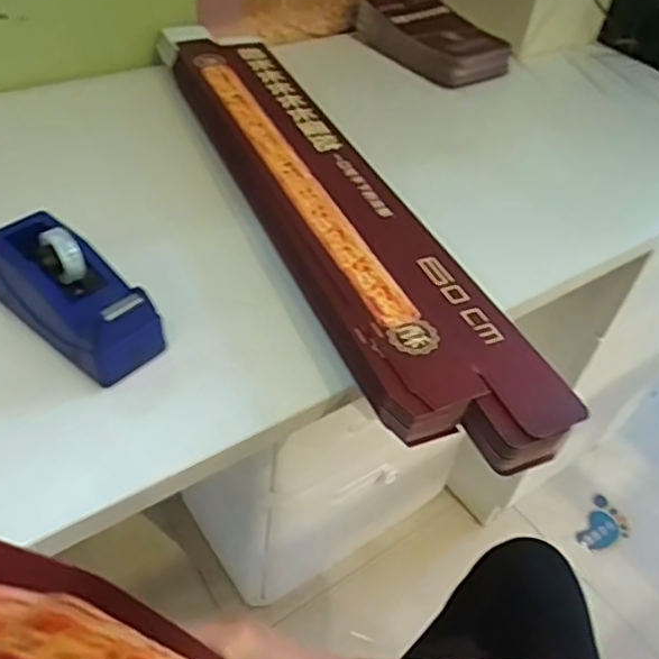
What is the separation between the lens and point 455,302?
1.806ft

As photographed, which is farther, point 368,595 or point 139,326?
point 368,595

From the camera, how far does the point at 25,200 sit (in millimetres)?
683

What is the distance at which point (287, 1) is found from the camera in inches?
37.25

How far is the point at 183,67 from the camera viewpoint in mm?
805

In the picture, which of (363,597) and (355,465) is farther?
(363,597)

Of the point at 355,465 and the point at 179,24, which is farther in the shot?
the point at 355,465

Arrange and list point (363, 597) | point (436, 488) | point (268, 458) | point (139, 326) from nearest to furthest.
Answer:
point (139, 326) → point (268, 458) → point (363, 597) → point (436, 488)

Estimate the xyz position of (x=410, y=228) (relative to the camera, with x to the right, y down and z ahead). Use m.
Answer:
(0.076, -0.095, 0.618)

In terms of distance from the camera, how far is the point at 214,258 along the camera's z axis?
0.625 m

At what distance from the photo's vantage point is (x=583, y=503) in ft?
4.803

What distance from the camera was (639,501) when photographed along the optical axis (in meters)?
1.477

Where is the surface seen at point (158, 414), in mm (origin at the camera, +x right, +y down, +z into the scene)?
(-133, 67, 510)

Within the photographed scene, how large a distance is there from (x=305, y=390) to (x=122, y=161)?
1.259 feet

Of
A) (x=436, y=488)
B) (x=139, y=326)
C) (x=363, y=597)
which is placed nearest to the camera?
(x=139, y=326)

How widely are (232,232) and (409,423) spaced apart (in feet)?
0.951

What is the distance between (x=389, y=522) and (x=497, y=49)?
866 mm

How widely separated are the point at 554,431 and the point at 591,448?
1111 millimetres

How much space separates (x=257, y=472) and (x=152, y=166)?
40.1 cm

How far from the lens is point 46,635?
0.790ft

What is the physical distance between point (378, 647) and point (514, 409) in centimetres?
87.1

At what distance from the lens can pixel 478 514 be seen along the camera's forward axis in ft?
4.398

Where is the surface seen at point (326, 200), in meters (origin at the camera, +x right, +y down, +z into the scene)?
(-0.003, -0.124, 0.628)
